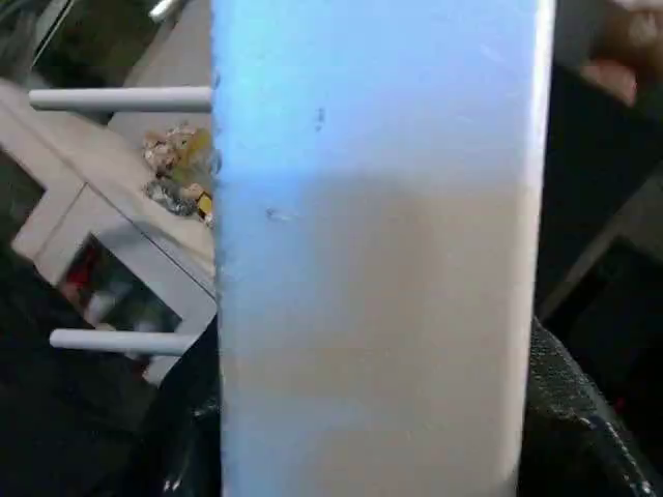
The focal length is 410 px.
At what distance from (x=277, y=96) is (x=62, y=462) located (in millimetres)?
499

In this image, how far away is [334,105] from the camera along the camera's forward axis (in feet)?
0.183

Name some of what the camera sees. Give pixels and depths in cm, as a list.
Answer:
- tabletop [373, 260]: 5.8 cm

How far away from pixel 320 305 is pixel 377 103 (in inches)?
1.15

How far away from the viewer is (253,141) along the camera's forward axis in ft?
0.187

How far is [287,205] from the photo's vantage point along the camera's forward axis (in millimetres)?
58

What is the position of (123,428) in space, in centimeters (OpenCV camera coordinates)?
(-25.3, 21.6, 49.5)

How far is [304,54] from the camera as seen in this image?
0.056 metres

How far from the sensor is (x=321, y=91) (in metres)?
0.056

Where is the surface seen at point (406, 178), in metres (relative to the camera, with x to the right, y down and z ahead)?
(0.010, -0.010, 0.056)

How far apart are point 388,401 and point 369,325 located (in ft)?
0.039

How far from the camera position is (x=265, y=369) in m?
0.060

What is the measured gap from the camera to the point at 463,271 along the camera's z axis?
2.25 inches

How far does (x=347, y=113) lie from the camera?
56 millimetres

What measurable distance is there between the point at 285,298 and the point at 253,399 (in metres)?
0.016
